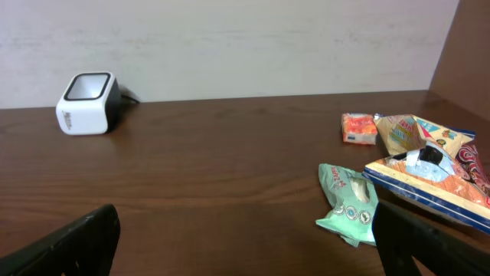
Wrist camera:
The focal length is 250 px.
Robot hand: nearer to the mint-green packet near (350, 202) or to the small orange packet near (358, 128)?
the mint-green packet
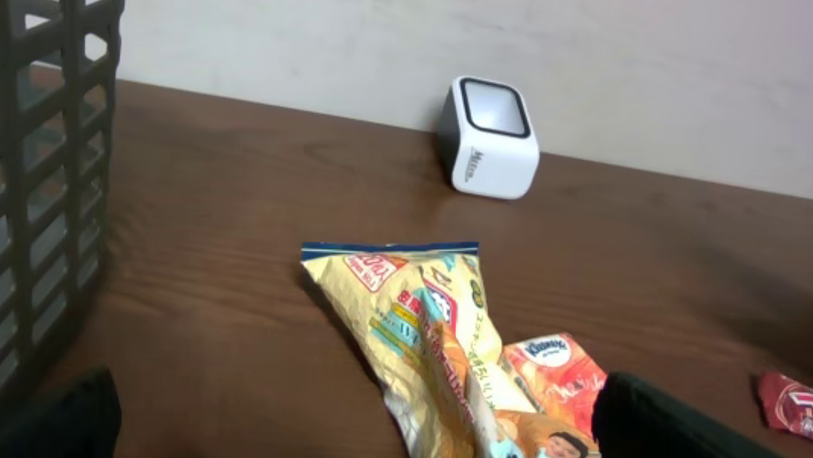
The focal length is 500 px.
Robot hand: nearer to the white barcode scanner or to the small orange pack?
the small orange pack
